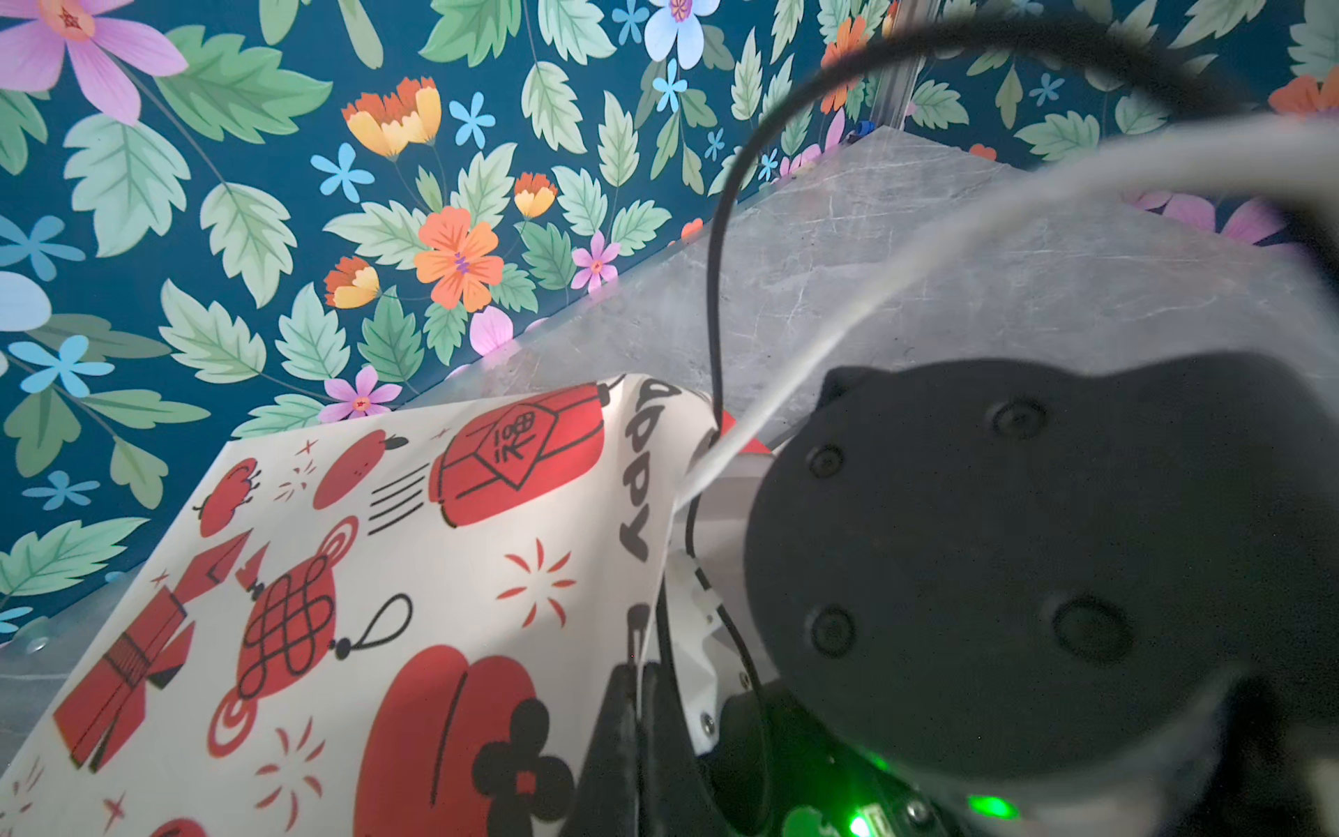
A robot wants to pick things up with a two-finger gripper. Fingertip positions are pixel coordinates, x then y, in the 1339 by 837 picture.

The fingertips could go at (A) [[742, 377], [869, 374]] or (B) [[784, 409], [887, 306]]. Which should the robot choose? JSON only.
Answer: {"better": "B", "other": "slips"}

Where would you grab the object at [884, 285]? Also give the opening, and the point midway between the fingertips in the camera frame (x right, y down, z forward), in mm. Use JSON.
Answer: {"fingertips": [[806, 303], [911, 363]], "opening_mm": 59, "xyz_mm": [105, -43, 231]}

